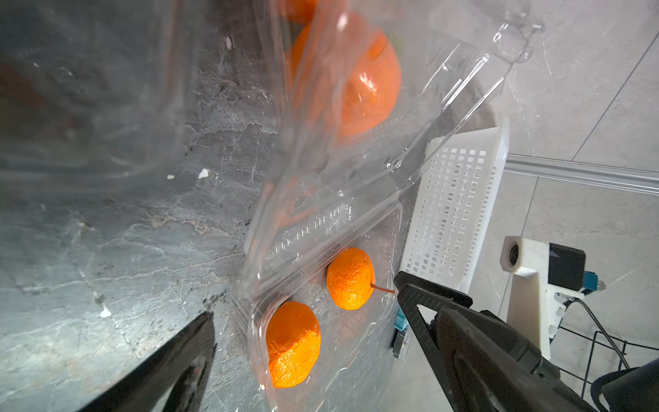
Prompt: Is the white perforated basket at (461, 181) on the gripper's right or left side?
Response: right

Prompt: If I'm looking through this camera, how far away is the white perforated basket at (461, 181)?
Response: About 0.353 m.

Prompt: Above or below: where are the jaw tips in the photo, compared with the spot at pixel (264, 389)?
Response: Above.

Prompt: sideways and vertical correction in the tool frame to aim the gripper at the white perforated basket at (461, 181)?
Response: Right 0.203 m; down 0.051 m.

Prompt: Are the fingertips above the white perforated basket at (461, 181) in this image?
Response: No.

